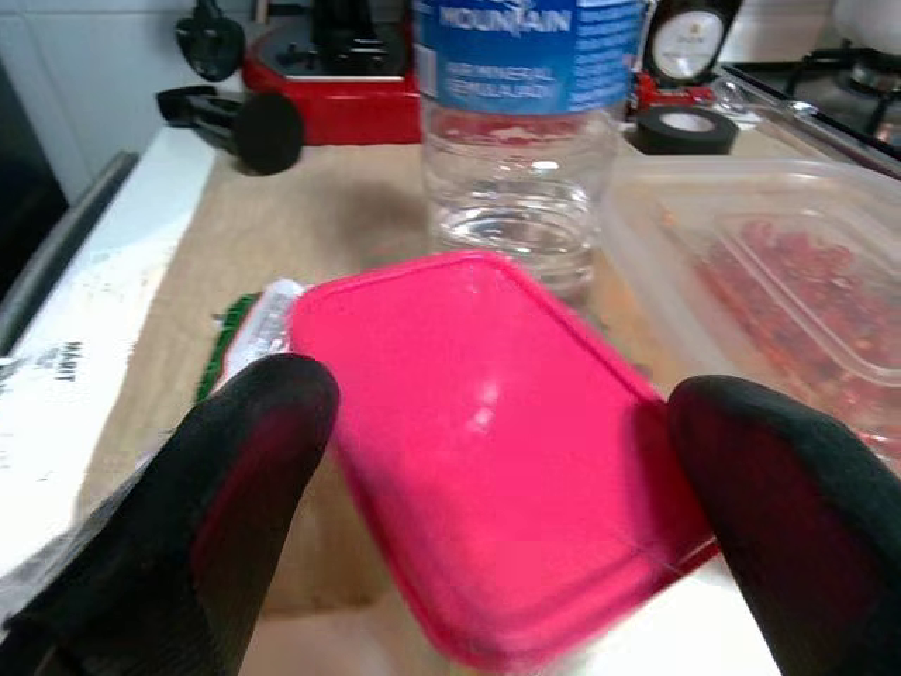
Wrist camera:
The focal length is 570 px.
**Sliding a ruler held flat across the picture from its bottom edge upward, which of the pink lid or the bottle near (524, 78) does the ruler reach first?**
The pink lid.

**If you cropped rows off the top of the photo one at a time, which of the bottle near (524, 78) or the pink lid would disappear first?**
The bottle.

